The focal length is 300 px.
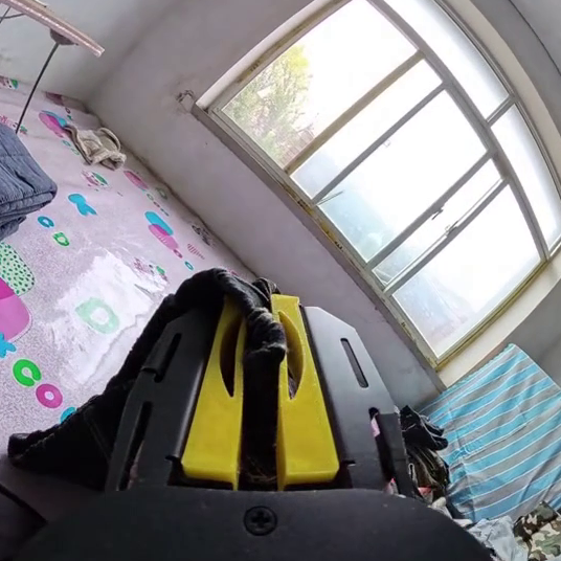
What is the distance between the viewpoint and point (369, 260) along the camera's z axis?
1.438 m

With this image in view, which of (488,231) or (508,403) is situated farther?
(488,231)

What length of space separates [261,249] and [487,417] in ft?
4.169

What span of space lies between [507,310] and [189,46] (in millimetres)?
2140

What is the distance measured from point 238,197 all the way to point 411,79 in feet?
3.344

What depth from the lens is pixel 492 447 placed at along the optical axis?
0.885 m

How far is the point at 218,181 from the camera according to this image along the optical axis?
4.180 feet

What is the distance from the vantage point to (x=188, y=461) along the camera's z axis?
58 mm

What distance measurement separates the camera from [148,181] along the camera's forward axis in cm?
113.8

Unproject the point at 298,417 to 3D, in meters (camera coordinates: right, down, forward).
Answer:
(0.005, 0.036, 0.072)

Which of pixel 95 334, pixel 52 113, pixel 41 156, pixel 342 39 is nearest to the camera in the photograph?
pixel 95 334

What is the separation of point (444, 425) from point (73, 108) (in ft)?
7.316

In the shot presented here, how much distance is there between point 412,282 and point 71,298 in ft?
4.787

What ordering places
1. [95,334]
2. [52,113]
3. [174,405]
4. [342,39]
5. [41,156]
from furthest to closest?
[342,39], [52,113], [41,156], [95,334], [174,405]

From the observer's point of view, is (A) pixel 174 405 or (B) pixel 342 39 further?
(B) pixel 342 39

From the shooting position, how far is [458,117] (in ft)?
3.906

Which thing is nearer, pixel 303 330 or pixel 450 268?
pixel 303 330

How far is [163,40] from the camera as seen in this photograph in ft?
3.574

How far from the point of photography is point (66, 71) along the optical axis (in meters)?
0.919

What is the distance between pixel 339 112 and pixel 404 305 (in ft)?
3.286

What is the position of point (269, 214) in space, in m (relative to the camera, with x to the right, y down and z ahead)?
(-0.047, -0.296, 1.295)

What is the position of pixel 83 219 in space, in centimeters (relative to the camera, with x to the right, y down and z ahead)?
(-46.3, -15.2, 59.4)

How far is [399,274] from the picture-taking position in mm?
1446
